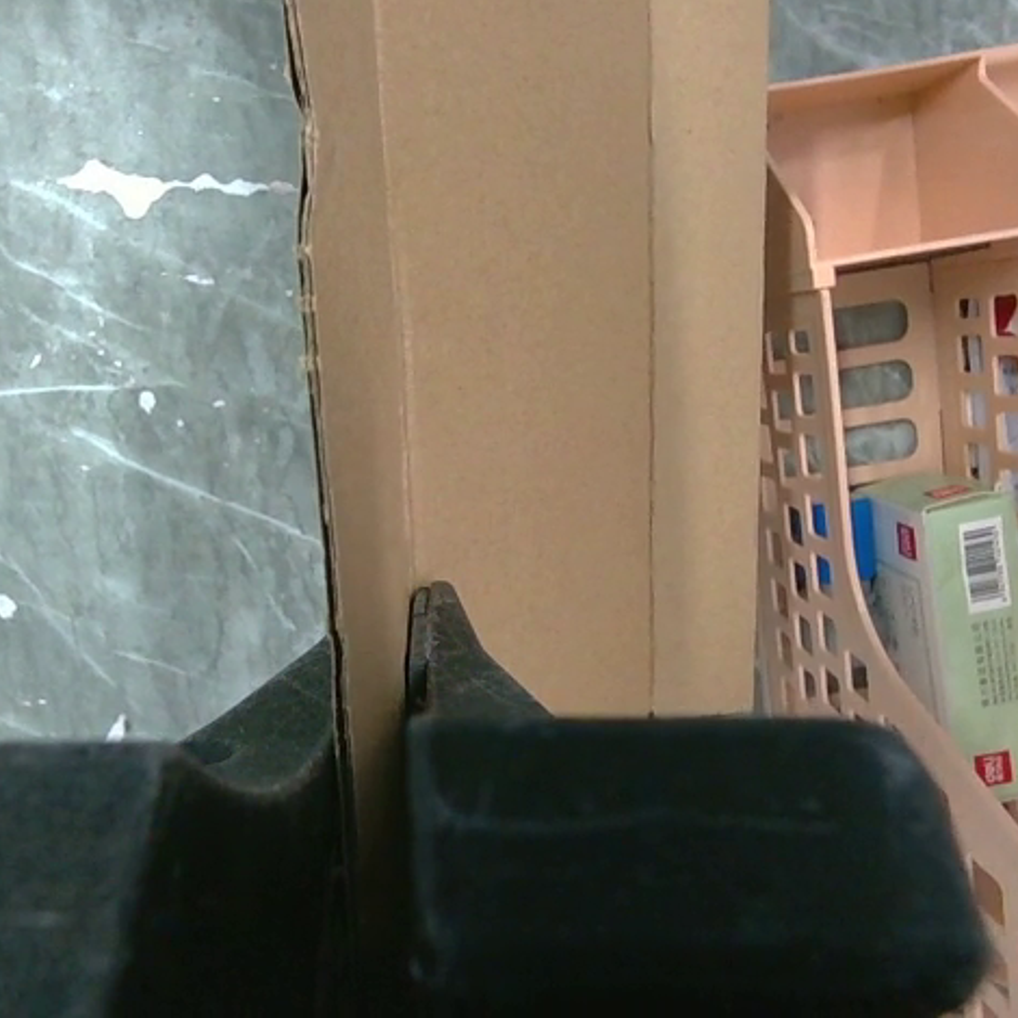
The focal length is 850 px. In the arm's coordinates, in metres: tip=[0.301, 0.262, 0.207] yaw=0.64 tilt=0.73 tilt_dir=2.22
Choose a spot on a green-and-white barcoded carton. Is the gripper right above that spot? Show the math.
Green-and-white barcoded carton: at (947, 585)
Spot straight below the gripper: (433, 537)
Offset right in the image ~ 0.176 m
Offset up in the image ~ -0.035 m
Image right, in the arm's axes = (cos(yaw), sin(yaw)) = (cos(0.64), sin(0.64)) = (0.802, 0.597)
Image up, in the arm's axes = (-sin(yaw), cos(yaw)) = (-0.597, 0.802)
Move = offset right * image right + offset up * image up = 0.176 * (0.802, 0.597) + (-0.035) * (-0.597, 0.802) = (0.162, 0.077) m
Target = tip + move = (0.301, 0.262) + (0.162, 0.077) = (0.463, 0.339) m
Length of the move = sqrt(0.162**2 + 0.077**2) = 0.179 m
Lined up (within 0.02 m)? 0.179 >= 0.02, so no
